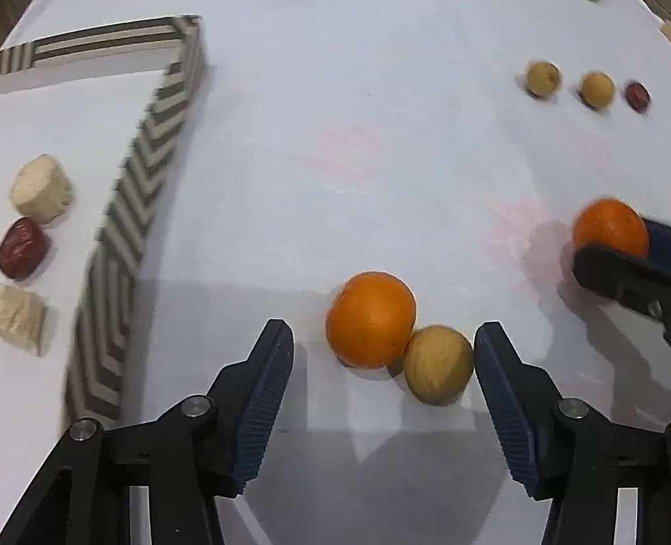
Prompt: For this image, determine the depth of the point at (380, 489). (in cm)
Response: 11.8 cm

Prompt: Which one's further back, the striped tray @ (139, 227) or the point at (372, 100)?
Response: the point at (372, 100)

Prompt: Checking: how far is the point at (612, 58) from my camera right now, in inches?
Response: 10.4 in

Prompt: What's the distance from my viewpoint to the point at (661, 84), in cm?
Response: 25.7 cm

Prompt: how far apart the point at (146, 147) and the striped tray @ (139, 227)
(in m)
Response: 0.032 m

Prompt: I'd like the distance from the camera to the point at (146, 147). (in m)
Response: 0.142 m

